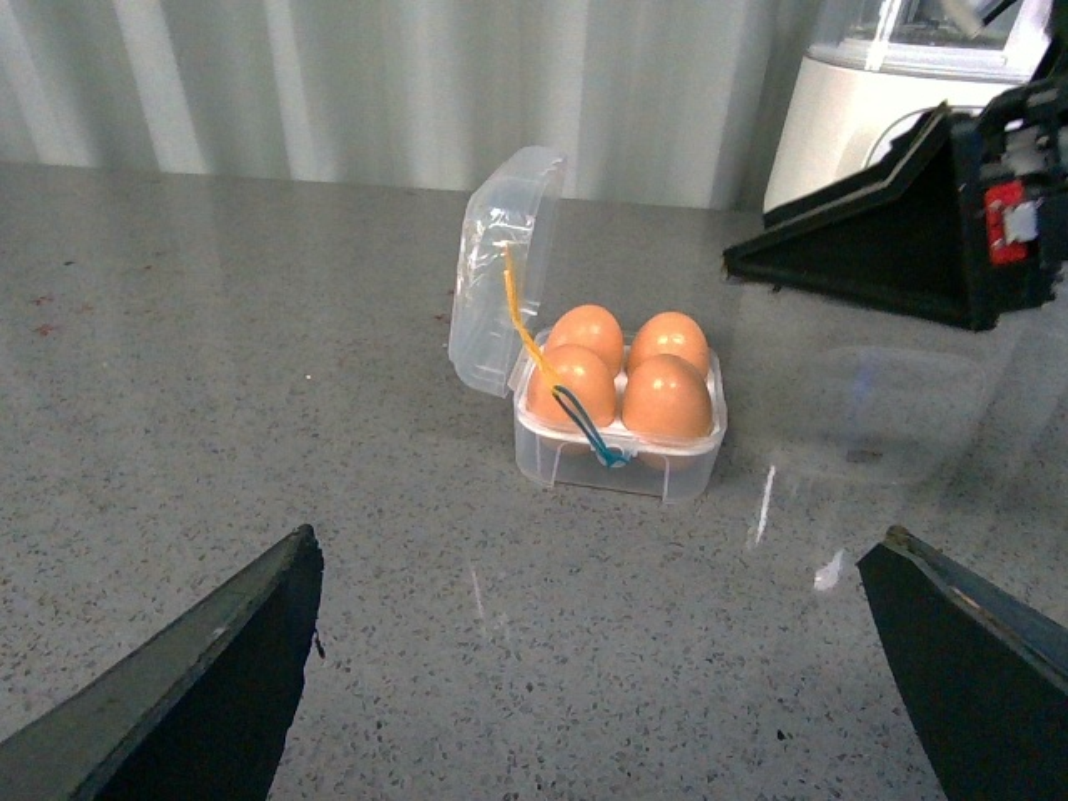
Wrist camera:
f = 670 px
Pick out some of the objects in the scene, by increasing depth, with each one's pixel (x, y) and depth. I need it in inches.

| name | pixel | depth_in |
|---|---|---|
| clear plastic egg container | [514, 209] | 10.1 |
| brown egg | [666, 399] | 11.5 |
| brown egg | [581, 371] | 11.6 |
| brown egg | [668, 332] | 12.9 |
| brown egg | [591, 326] | 13.1 |
| white kitchen appliance | [870, 69] | 18.3 |

